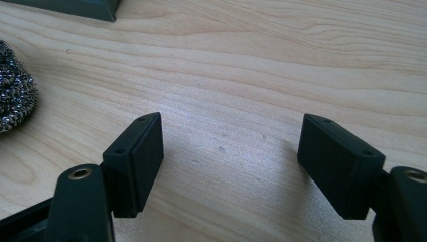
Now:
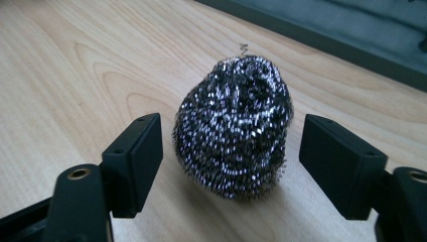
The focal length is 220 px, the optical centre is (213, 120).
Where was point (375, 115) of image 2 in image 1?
[156, 38]
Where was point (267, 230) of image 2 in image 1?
[29, 173]
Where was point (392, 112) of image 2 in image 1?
[172, 31]
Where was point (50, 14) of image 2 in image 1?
out of view
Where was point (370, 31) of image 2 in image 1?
out of view
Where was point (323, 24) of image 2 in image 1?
out of view
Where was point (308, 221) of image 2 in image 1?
[77, 149]
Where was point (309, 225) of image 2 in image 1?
[77, 153]
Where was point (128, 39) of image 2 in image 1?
out of view
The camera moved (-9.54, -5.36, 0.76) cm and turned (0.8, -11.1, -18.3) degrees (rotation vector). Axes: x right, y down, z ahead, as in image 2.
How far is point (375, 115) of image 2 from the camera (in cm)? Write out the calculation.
In image 1: (156, 38)
Lens distortion: small
With the camera's turn undone = (156, 38) rotated by (-0.8, 11.1, 18.3) degrees = (226, 36)
Disparity in x = 226 - 375 = -149 px
Pixels from centre = 226 - 213 = 13 px
Depth = (focal length * move right - pixels from centre * move ahead) / disparity = (220 * (-9.54) - 13 * 0.76) / (-149) = (-2098.8 - 9.88) / (-149) = -2108.68 / (-149) = 14.2 cm
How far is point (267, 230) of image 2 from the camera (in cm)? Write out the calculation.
In image 1: (29, 173)
Lens distortion: small
With the camera's turn undone = (29, 173) rotated by (-0.8, 11.1, 18.3) degrees = (85, 123)
Disparity in x = 85 - 267 = -182 px
Pixels from centre = 85 - 213 = -128 px
Depth = (focal length * move right - pixels from centre * move ahead) / disparity = (220 * (-9.54) - (-128) * 0.76) / (-182) = (-2098.8 - (-97.28)) / (-182) = -2001.52 / (-182) = 11.0 cm
